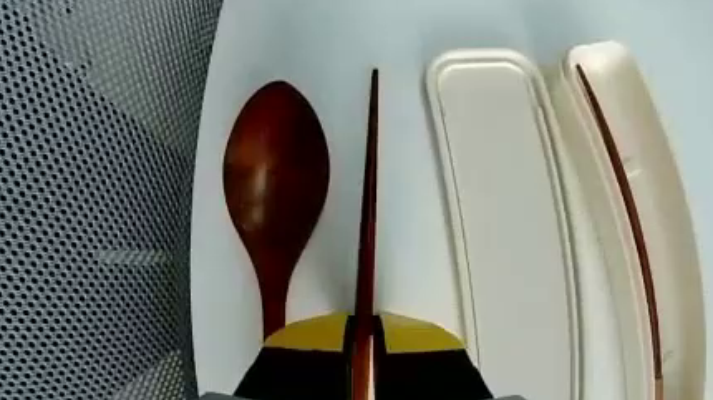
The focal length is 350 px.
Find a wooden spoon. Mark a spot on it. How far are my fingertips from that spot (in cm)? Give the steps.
Where the fingertips would meet: pixel (385, 302), depth ≈ 12.8 cm
Wooden spoon: pixel (277, 161), depth ≈ 12.4 cm
Ahead = object depth - fingertip depth = 12.4 - 12.8 = -0.4 cm
Right of the fingertips ≈ -4.0 cm
Down from the fingertips ≈ -5.4 cm
Total distance = sqrt(ahead^2 + right^2 + down^2) = sqrt((-0.4)^2 + (-4.0)^2 + (-5.4)^2) = 6.7 cm
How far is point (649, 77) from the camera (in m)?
0.156
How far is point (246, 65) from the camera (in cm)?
14.9
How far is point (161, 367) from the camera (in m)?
0.127
